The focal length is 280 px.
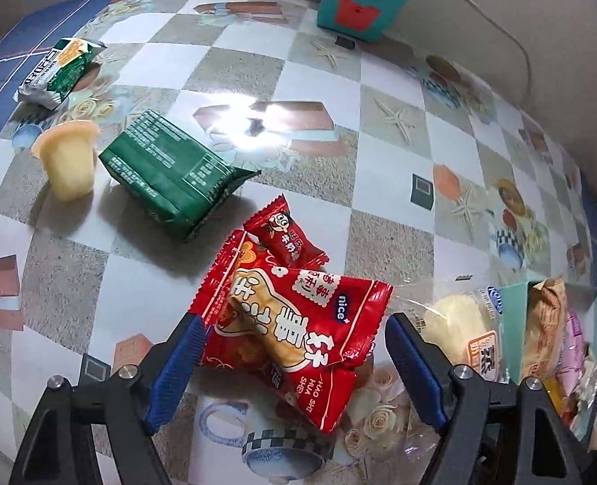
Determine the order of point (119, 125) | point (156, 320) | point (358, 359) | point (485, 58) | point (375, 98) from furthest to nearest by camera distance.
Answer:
point (485, 58)
point (375, 98)
point (119, 125)
point (156, 320)
point (358, 359)

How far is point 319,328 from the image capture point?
10.7 centimetres

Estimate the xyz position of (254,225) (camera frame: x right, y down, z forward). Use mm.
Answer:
(-22, -8, 135)

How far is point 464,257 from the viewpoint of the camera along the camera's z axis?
0.180 m

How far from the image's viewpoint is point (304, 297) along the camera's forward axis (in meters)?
0.111

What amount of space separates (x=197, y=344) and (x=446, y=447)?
91mm

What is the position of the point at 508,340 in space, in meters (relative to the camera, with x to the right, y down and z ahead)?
(0.162, 0.075, 0.155)

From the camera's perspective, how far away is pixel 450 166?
0.202 m

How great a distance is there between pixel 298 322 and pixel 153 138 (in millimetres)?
117

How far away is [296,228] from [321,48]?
0.189 meters

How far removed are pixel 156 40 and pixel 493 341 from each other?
33.9 centimetres

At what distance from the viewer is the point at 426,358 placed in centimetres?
7.9

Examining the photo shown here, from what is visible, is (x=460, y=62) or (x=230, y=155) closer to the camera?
(x=230, y=155)

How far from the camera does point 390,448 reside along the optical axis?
0.431 feet

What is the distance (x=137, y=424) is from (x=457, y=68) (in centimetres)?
43.4

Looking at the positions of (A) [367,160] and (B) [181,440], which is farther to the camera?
(A) [367,160]

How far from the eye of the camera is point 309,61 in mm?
199

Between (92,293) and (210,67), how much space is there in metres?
0.179

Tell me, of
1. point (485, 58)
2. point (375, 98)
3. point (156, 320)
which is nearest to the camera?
point (156, 320)

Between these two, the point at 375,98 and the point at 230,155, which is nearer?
the point at 230,155

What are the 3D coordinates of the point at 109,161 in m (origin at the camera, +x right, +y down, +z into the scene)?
(-0.098, -0.043, 0.115)

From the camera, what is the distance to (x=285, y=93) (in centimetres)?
18.2

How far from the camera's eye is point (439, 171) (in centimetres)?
19.6
